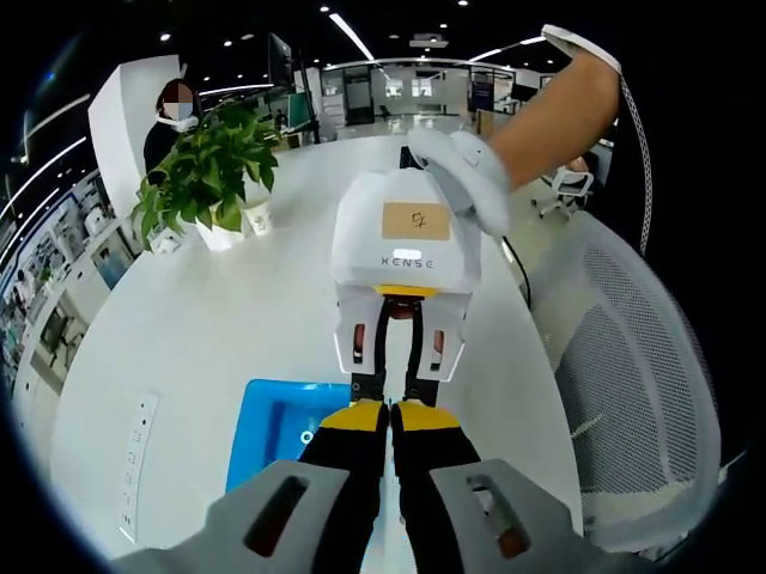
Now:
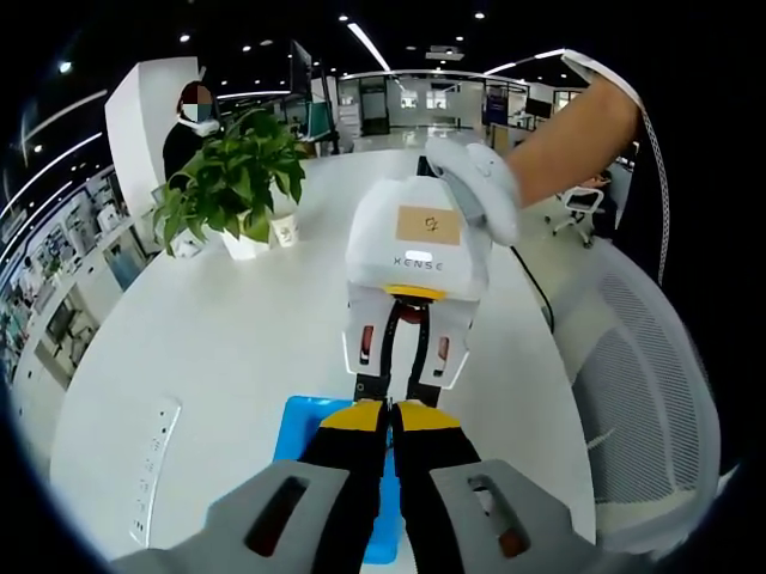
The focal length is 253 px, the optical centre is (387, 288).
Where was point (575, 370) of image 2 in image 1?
[558, 352]
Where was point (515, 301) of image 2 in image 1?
[491, 280]
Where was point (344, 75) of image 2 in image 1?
[327, 66]
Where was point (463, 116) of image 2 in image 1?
[449, 103]
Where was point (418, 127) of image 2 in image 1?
[403, 115]
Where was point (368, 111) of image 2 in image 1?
[352, 101]
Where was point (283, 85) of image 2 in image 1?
[265, 78]
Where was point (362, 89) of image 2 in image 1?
[346, 79]
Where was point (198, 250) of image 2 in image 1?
[177, 245]
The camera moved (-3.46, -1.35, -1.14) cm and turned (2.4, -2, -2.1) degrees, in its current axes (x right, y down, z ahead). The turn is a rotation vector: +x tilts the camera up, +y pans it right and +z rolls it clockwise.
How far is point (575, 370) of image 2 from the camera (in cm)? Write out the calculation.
Same point in image 1: (558, 352)
Lens distortion: too large to triangulate
Depth ≈ 29.4 cm
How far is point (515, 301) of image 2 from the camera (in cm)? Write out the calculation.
Same point in image 1: (491, 280)
Lens distortion: too large to triangulate
Depth ≈ 39.2 cm
